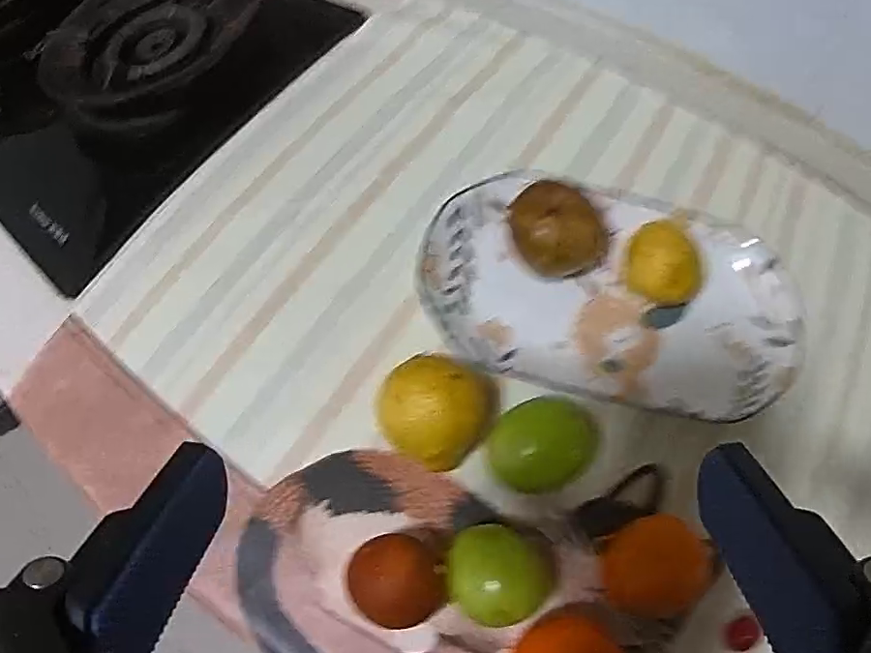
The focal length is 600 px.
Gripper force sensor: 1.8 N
Prompt: How wide do my fingers need to spread to hold the brown fruit @ (555, 226)? Report lengths in cm.
Response: 6.4

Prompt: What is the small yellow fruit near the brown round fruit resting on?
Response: The white oval plate

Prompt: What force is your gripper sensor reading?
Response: 1.8 N

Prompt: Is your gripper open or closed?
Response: Your gripper is open.

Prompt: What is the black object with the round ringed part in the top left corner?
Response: A stove

Prompt: Looking at this photo, what's the depth of the oval plate @ (706, 373)? Report lengths in cm.
Response: 37.9

